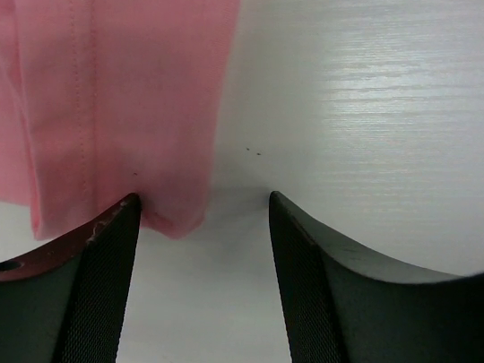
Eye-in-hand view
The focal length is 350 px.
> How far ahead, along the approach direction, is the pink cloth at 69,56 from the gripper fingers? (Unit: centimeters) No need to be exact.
Around 2 cm to go.
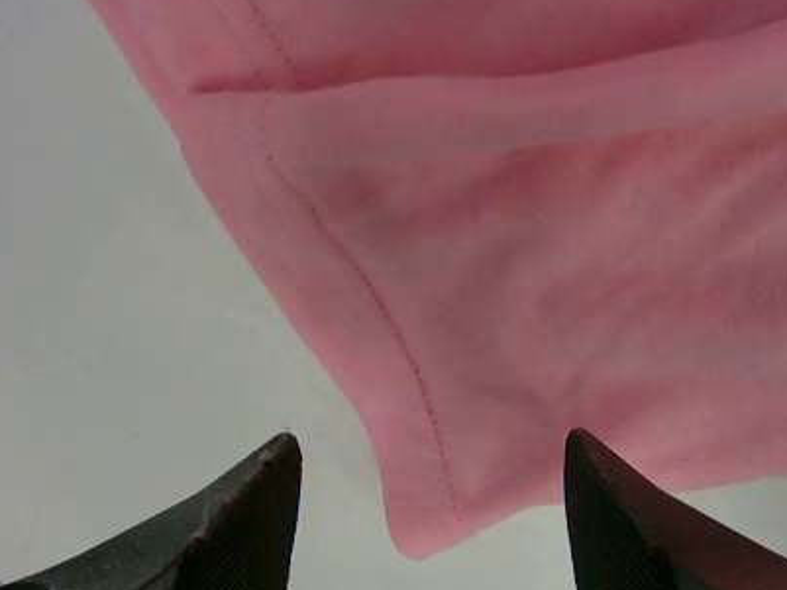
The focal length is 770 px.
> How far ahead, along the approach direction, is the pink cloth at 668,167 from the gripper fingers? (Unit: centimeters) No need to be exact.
Around 3 cm to go.
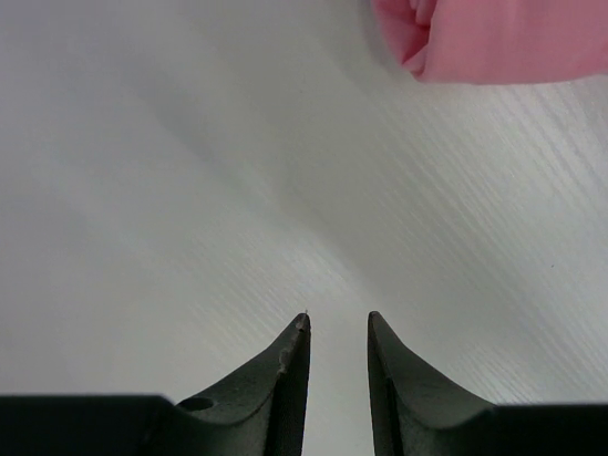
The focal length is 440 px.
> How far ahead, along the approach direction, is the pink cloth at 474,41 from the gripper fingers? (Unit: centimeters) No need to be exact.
Around 9 cm to go.
